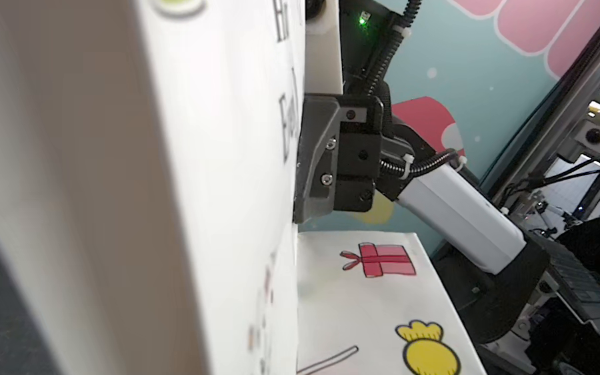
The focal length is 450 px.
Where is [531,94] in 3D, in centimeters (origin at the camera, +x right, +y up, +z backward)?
(36.1, 14.0, -73.6)

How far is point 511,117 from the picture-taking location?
2.453 feet

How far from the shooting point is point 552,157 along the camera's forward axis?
2.448 ft

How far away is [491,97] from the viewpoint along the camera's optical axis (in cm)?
73.4

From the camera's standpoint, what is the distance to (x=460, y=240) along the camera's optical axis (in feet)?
1.475

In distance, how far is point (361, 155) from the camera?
28.0cm

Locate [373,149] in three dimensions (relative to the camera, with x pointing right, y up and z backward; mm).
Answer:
(45, 23, -283)

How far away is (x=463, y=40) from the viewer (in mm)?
698

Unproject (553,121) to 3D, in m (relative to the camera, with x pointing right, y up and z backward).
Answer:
(0.386, 0.097, -0.724)

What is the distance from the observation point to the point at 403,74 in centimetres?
71.1

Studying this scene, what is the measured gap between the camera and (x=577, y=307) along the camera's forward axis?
680 mm

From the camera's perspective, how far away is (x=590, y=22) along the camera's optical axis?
27.49 inches
